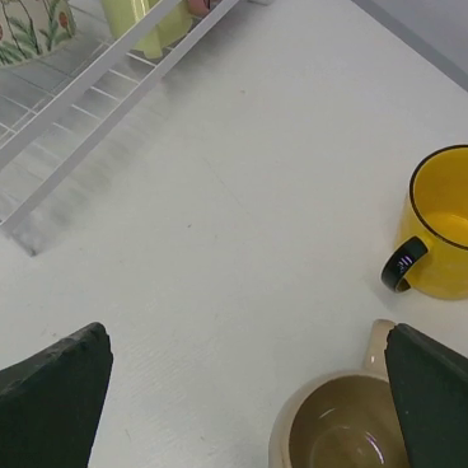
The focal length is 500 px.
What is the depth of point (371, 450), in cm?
33.6
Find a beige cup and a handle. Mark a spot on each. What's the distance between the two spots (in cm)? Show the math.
Beige cup: pixel (337, 455), depth: about 33.8 cm
Handle: pixel (411, 252), depth: about 32.6 cm
Gap in the image plane: about 14.6 cm
Depth gap = 33.8 - 32.6 = 1.2 cm
Straight-line distance = sqrt(gap in the image plane^2 + depth gap^2) = sqrt(14.6^2 + 1.2^2) = 14.6 cm
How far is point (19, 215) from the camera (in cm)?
40.1
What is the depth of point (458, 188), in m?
0.381
